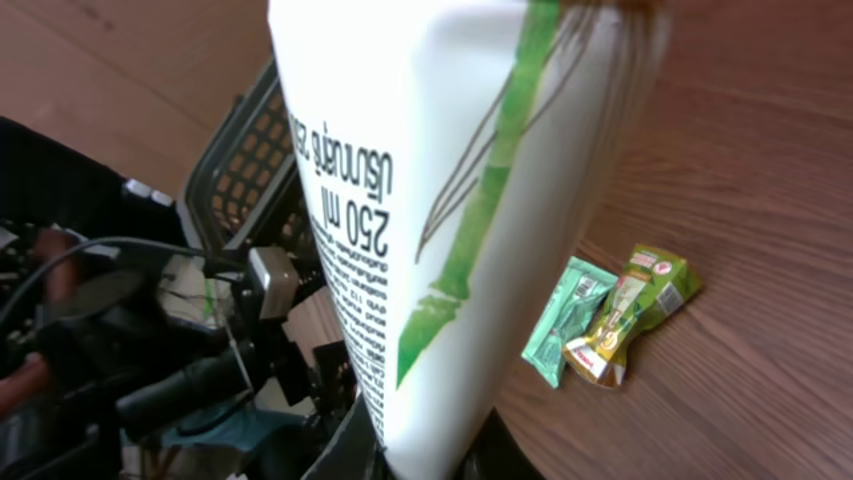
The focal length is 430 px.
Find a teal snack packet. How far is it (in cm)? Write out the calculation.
Position in the image: (584, 284)
Edges: (538, 370), (595, 267)
Apparent size = √((595 − 538)² + (370 − 267)²) = 118 px
Real size ≈ 12.1 cm
Distance = focal length × real size / apparent size = 430 × 12.1 / 118 = 44.1 cm
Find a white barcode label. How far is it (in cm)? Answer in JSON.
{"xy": [671, 300], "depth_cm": 37.2}
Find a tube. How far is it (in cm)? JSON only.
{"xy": [463, 100], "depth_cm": 4.9}
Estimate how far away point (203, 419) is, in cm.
35.6
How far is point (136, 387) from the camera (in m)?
0.31
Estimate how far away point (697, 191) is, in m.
0.44
